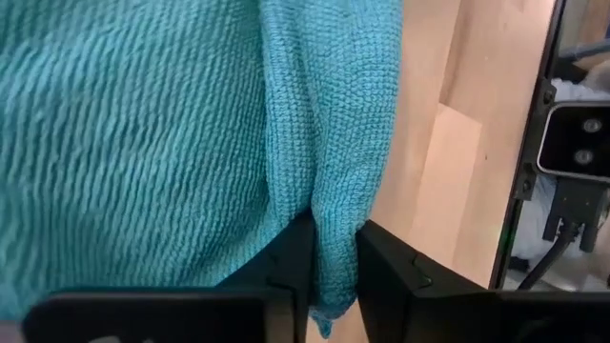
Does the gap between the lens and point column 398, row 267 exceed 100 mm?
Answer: Nope.
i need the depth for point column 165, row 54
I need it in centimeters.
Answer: 8.4 cm.
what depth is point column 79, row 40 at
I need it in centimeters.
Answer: 7.5 cm.
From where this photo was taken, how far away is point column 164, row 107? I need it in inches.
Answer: 3.4 in.
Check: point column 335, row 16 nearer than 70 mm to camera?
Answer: Nope.
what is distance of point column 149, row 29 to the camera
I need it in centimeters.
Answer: 8.2 cm.
